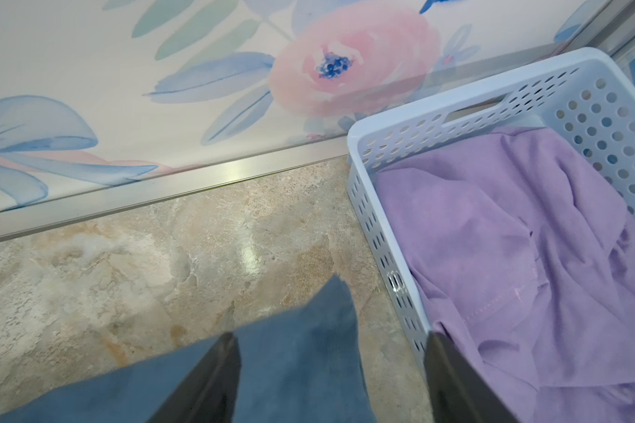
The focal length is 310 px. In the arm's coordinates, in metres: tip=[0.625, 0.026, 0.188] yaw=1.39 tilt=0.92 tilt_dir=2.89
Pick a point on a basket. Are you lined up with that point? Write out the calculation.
Basket: at (455, 110)
Where the gripper would land if lowered vertically: (318, 339)
Error right in the picture ≈ 0.101 m
Error up in the picture ≈ 0.159 m
Picture right, in the arm's axes = (cos(yaw), sin(yaw)) = (cos(1.39), sin(1.39)) = (0.180, 0.984)
Picture up, in the arm's axes = (-sin(yaw), cos(yaw)) = (-0.984, 0.180)
Move = error right × picture right + error up × picture up = 0.101 × (0.180, 0.984) + 0.159 × (-0.984, 0.180) = (-0.138, 0.128) m
New position = tip + move = (0.625, 0.026) + (-0.138, 0.128) = (0.487, 0.154) m
Length of the move = √((-0.138)² + 0.128²) = 0.188 m
Lined up (within 0.02 m)? 0.188 ≥ 0.02, so no
